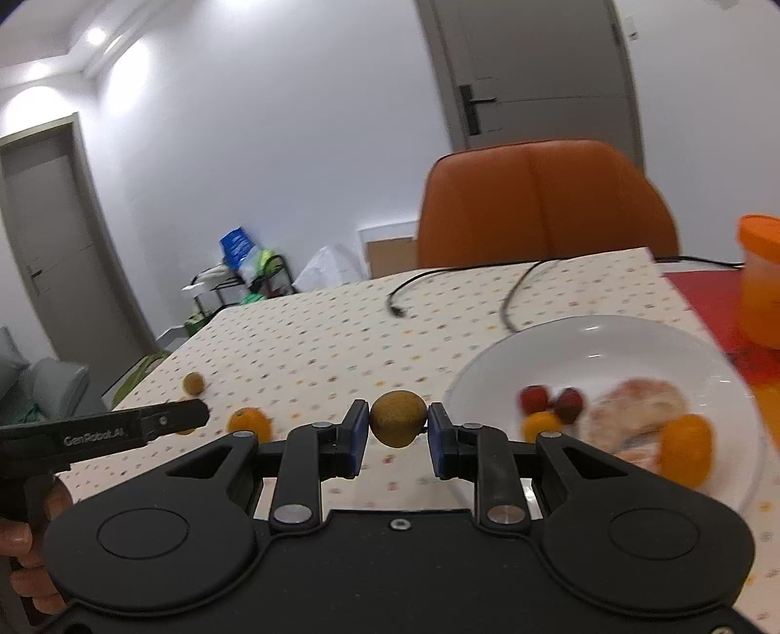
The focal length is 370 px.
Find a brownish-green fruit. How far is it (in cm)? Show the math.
Position in the image: (398, 418)
Edges: (393, 447), (402, 390)
Apparent size = sqrt((402 - 393)^2 + (447 - 390)^2) = 58 px
Physical size: about 2.1 cm
Distance from the camera = focal length * physical size / apparent size = 370 * 2.1 / 58 = 13.4 cm
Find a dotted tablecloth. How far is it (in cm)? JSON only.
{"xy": [341, 342], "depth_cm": 40.2}
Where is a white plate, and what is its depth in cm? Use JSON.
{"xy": [610, 351], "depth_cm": 24.9}
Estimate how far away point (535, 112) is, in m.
1.301
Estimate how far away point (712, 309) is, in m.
0.285
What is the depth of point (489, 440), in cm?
9.0
